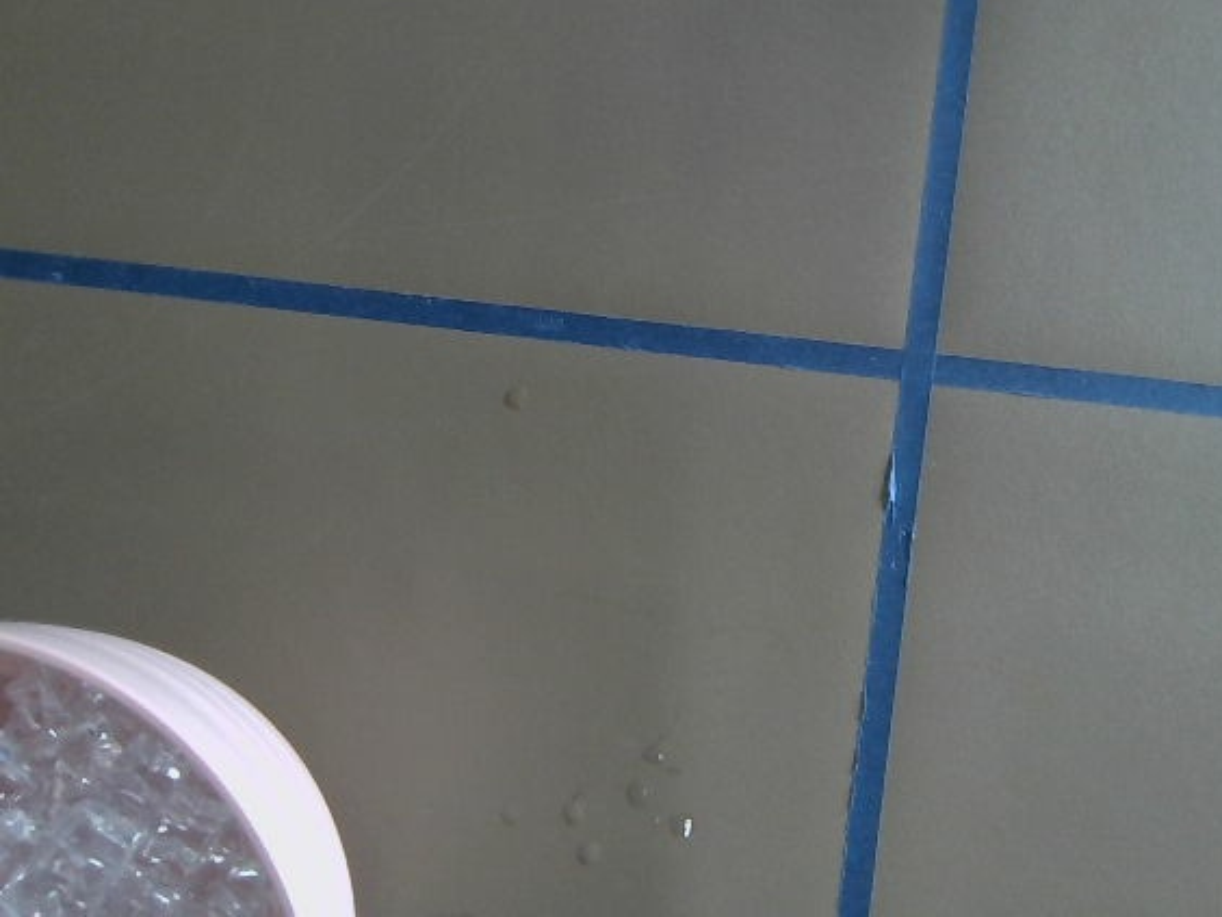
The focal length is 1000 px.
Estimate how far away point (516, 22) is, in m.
0.33
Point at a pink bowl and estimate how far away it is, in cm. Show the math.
Position in the image: (217, 712)
Edges: (74, 629), (349, 880)
Span in the image = √((349 - 74)² + (880 - 629)²) = 372 px
Actual span ≈ 10.1 cm
Distance = focal length · actual span / span in the image = 1000 · 10.1 / 372 = 27.2 cm
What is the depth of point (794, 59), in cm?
32.8
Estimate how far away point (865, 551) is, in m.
0.33
